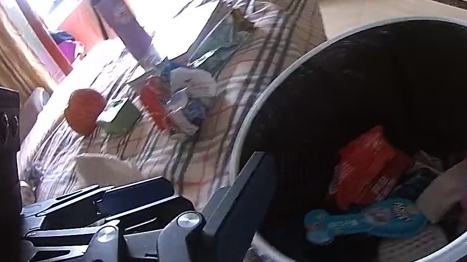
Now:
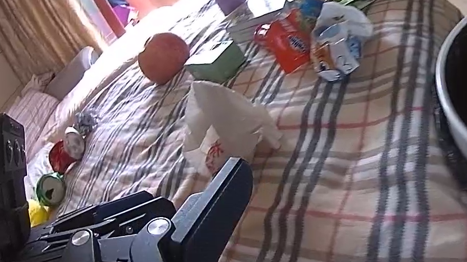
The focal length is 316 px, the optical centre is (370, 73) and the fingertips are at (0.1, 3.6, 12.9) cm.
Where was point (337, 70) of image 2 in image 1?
[183, 133]
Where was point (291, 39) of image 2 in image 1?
[160, 99]
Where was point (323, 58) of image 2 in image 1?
[170, 124]
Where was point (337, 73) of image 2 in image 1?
[185, 135]
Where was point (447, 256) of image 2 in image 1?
out of view
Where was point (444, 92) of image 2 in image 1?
[241, 161]
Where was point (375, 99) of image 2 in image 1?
[209, 159]
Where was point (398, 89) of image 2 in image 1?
[221, 152]
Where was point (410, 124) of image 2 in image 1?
[219, 189]
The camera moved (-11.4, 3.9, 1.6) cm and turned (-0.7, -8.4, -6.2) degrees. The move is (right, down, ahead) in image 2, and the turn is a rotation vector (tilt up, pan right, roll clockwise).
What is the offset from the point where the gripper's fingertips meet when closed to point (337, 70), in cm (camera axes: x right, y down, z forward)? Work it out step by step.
Match in image 1: (183, 133)
Lens distortion: too large to triangulate
Depth by eye ≈ 26.6 cm
Right of the camera = (x − centre x) × depth / focal length = (337 − 370) × 26.6 / 316 = -2.8 cm
Down from the camera = (y − centre y) × depth / focal length = (70 − 73) × 26.6 / 316 = -0.3 cm
From the fingertips = (right, down, depth) − fingertips = (-2.8, -0.3, 26.6) − (0.1, 3.6, 12.9) = (-2.9, -3.9, 13.7) cm
Would closing now pinch that exact spot? no
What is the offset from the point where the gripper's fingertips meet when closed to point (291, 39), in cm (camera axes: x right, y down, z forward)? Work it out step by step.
Match in image 1: (160, 99)
Lens distortion: too large to triangulate
Depth by eye ≈ 31.9 cm
Right of the camera ≈ -8.2 cm
Down from the camera ≈ -3.5 cm
From the fingertips = (right, down, depth) − fingertips = (-8.2, -3.5, 31.9) − (0.1, 3.6, 12.9) = (-8.3, -7.1, 19.0) cm
Would closing now pinch that exact spot? no
